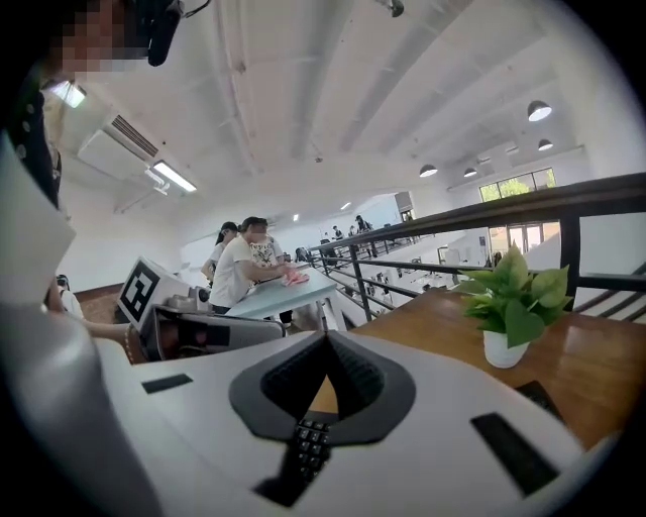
The depth at the surface at [204, 167] is 2.74 meters.
The 3D distance between the surface at [253, 137] and the surface at [261, 149] comes to 0.43 meters.
Between the surface at [284, 130] and the surface at [288, 152], the nearer to the camera turns out to be the surface at [284, 130].
The surface at [193, 304] is at a depth of 0.13 meters.
The surface at [261, 149] has a depth from the camera of 3.06 meters.
